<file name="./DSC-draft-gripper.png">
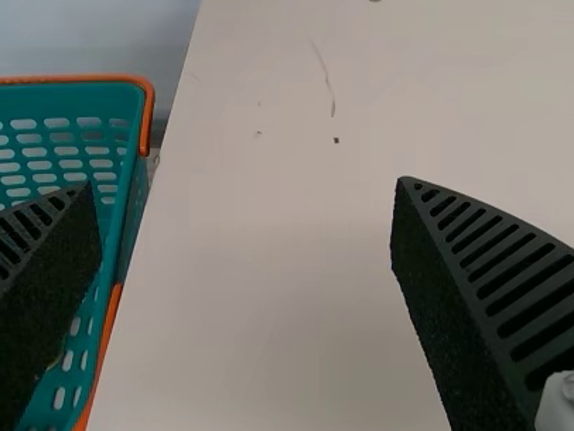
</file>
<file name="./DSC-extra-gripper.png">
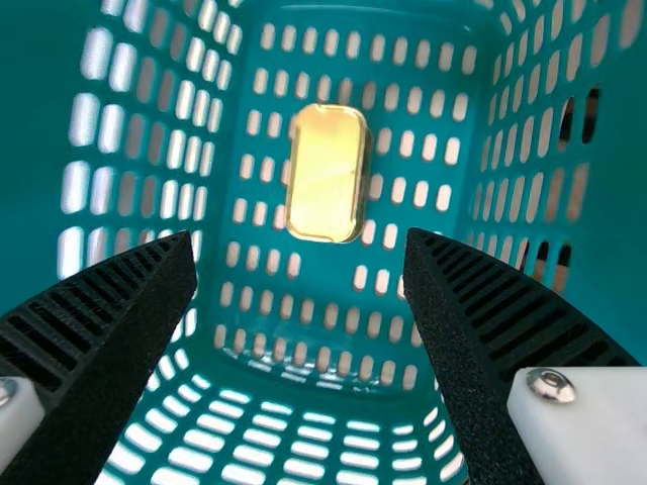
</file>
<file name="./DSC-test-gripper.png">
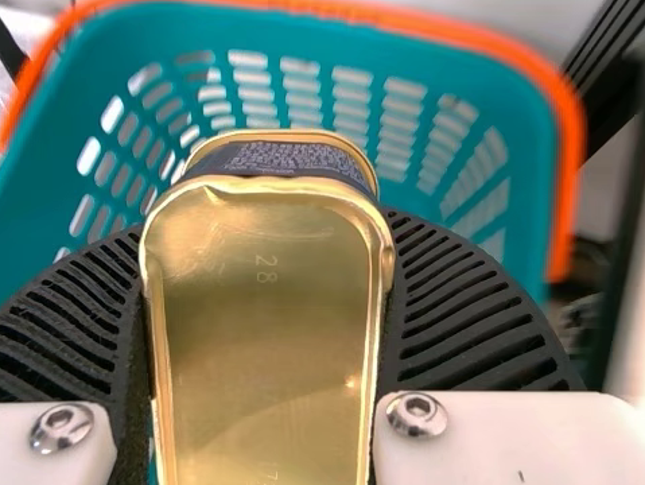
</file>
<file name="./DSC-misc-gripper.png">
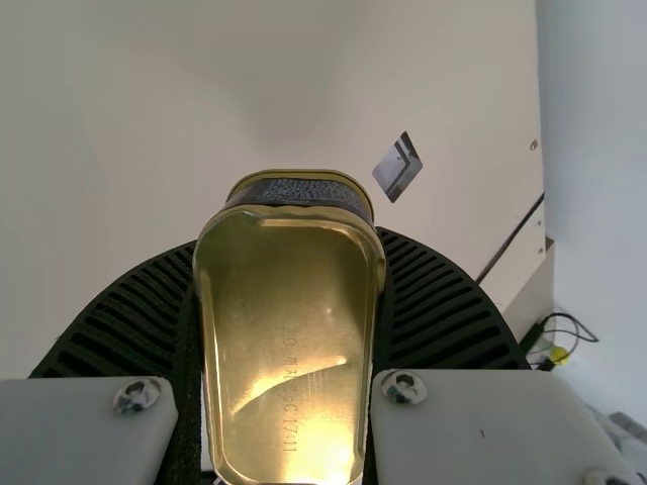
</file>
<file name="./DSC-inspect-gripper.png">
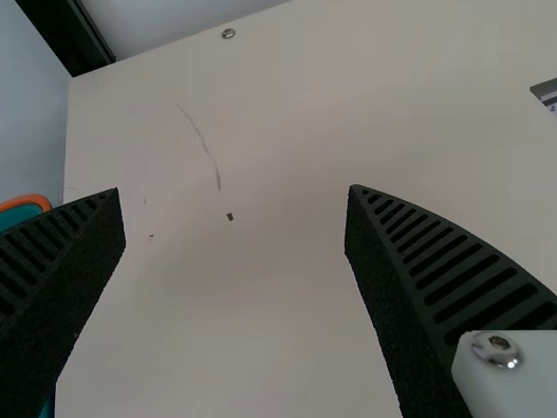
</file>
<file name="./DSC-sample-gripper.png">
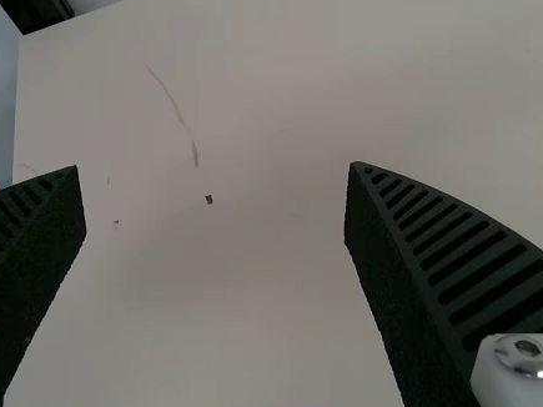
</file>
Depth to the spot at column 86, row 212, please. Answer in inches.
11.7 inches
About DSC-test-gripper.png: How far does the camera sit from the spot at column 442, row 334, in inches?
3.6 inches
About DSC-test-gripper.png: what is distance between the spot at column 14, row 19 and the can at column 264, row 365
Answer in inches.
23.0 inches
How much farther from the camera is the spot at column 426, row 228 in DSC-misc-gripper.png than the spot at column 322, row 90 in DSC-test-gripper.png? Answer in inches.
5.4 inches
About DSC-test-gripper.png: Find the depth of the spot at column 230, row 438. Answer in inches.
4.3 inches
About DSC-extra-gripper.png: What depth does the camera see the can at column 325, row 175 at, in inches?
10.9 inches
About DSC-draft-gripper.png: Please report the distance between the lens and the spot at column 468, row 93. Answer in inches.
17.4 inches
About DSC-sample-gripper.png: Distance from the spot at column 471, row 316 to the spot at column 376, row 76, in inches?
9.9 inches
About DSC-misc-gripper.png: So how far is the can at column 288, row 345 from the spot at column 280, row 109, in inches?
8.0 inches
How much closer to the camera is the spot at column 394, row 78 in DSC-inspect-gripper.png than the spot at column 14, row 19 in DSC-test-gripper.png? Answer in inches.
7.8 inches
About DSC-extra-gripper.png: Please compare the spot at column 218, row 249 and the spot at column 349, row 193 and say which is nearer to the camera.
the spot at column 349, row 193
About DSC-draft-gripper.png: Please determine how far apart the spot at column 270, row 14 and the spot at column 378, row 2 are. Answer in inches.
4.2 inches
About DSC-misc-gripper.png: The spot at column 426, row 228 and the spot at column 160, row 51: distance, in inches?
14.2 inches
